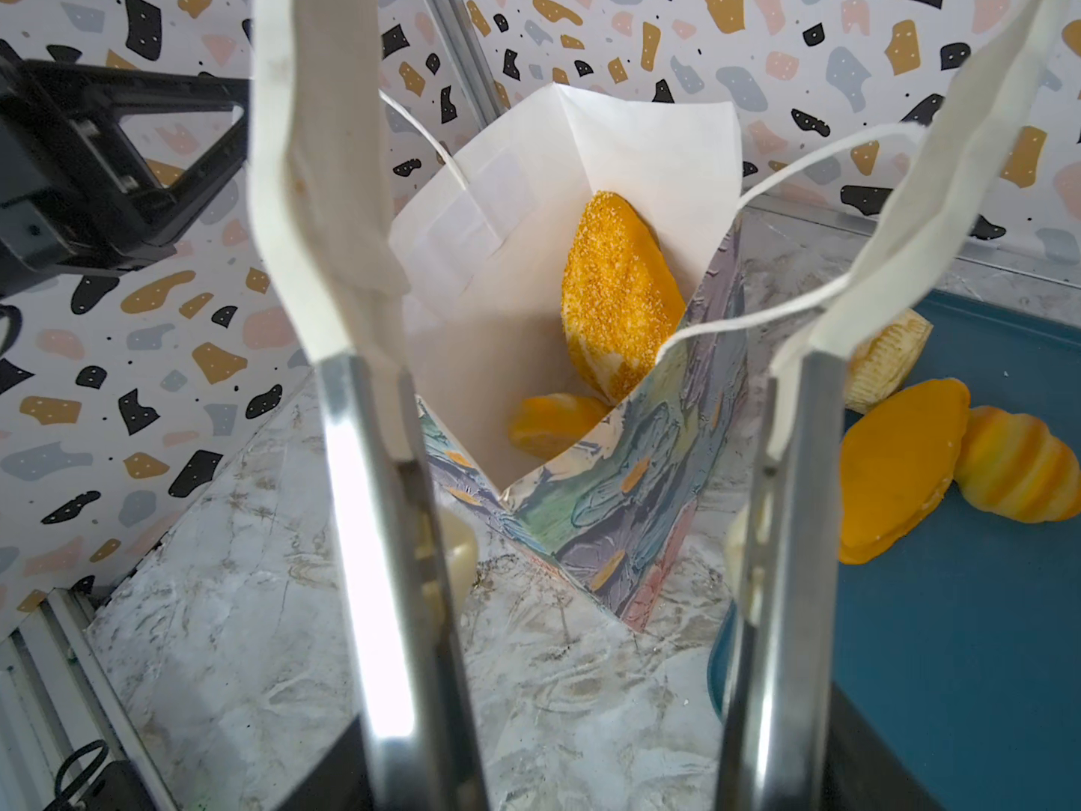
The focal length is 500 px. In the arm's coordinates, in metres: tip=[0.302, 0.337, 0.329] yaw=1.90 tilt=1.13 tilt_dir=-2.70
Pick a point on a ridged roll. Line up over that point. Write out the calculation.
Ridged roll: at (1022, 476)
Where the gripper would land: (712, 728)
Gap right in the image ≈ 0.219 m
Gap up in the image ≈ 0.119 m
Image right, in the arm's axes = (cos(yaw), sin(yaw)) = (cos(1.90), sin(1.90)) = (-0.323, 0.946)
Image up, in the arm's axes = (-sin(yaw), cos(yaw)) = (-0.946, -0.323)
Move = gap right × image right + gap up × image up = 0.219 × (-0.323, 0.946) + 0.119 × (-0.946, -0.323) = (-0.183, 0.169) m
Goal = tip + move = (0.302, 0.337) + (-0.183, 0.169) = (0.119, 0.506) m
Length of the move = √((-0.183)² + 0.169²) = 0.249 m
Lined up before the move (within 0.02 m)? 0.249 ≥ 0.02, so no
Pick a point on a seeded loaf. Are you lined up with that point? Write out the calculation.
Seeded loaf: at (618, 293)
Where the gripper would land: (712, 728)
Gap right in the image ≈ -0.019 m
Gap up in the image ≈ 0.207 m
Image right, in the arm's axes = (cos(yaw), sin(yaw)) = (cos(1.90), sin(1.90)) = (-0.323, 0.946)
Image up, in the arm's axes = (-sin(yaw), cos(yaw)) = (-0.946, -0.323)
Move = gap right × image right + gap up × image up = -0.019 × (-0.323, 0.946) + 0.207 × (-0.946, -0.323) = (-0.190, -0.085) m
Goal = tip + move = (0.302, 0.337) + (-0.190, -0.085) = (0.112, 0.252) m
Length of the move = √((-0.190)² + (-0.085)²) = 0.208 m
Lined up (within 0.02 m)? 0.208 ≥ 0.02, so no
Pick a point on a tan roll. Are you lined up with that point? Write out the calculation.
Tan roll: at (888, 360)
Where the gripper would land: (712, 728)
Gap right in the image ≈ 0.155 m
Gap up in the image ≈ 0.194 m
Image right, in the arm's axes = (cos(yaw), sin(yaw)) = (cos(1.90), sin(1.90)) = (-0.323, 0.946)
Image up, in the arm's axes = (-sin(yaw), cos(yaw)) = (-0.946, -0.323)
Move = gap right × image right + gap up × image up = 0.155 × (-0.323, 0.946) + 0.194 × (-0.946, -0.323) = (-0.234, 0.084) m
Goal = tip + move = (0.302, 0.337) + (-0.234, 0.084) = (0.068, 0.421) m
Length of the move = √((-0.234)² + 0.084²) = 0.249 m
Lined up (within 0.02 m)? 0.249 ≥ 0.02, so no
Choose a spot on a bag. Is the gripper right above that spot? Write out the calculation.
Bag: at (614, 505)
Where the gripper would land: (712, 728)
Gap right in the image ≈ -0.026 m
Gap up in the image ≈ 0.080 m
Image right, in the arm's axes = (cos(yaw), sin(yaw)) = (cos(1.90), sin(1.90)) = (-0.323, 0.946)
Image up, in the arm's axes = (-sin(yaw), cos(yaw)) = (-0.946, -0.323)
Move = gap right × image right + gap up × image up = -0.026 × (-0.323, 0.946) + 0.080 × (-0.946, -0.323) = (-0.067, -0.050) m
Goal = tip + move = (0.302, 0.337) + (-0.067, -0.050) = (0.235, 0.287) m
Length of the move = √((-0.067)² + (-0.050)²) = 0.084 m
Lined up (within 0.02 m)? 0.084 ≥ 0.02, so no
